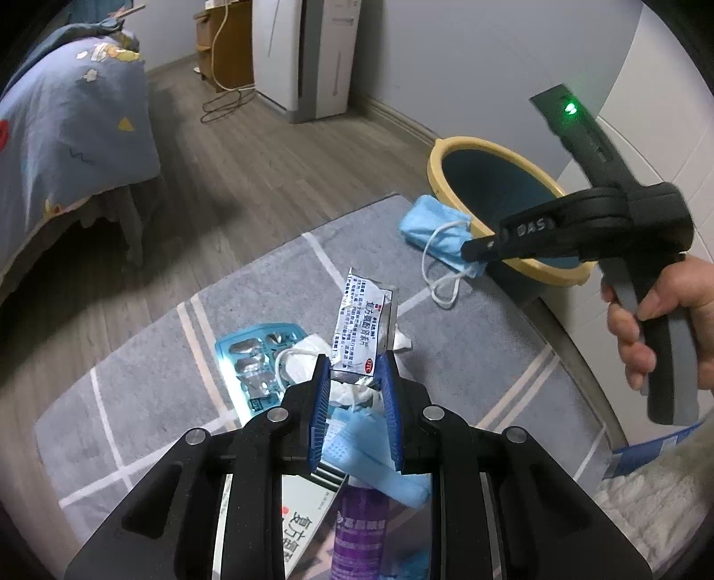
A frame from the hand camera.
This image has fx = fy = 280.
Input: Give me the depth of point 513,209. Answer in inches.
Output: Around 16.1 in
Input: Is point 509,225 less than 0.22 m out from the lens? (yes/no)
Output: Yes
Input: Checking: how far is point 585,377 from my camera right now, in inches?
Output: Around 18.1 in
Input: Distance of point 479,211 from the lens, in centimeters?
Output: Around 45.1 cm
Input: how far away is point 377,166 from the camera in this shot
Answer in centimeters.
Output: Around 70.1 cm
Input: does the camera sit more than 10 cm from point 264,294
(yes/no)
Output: Yes
